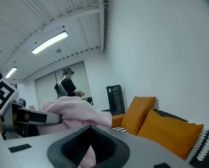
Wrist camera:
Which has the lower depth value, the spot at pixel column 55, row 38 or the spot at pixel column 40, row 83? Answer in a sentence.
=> The spot at pixel column 55, row 38 is in front.
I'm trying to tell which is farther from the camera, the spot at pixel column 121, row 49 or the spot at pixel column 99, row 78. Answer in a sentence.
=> It's the spot at pixel column 99, row 78.
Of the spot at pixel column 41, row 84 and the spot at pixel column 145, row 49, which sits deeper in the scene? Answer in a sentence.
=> The spot at pixel column 41, row 84 is farther.
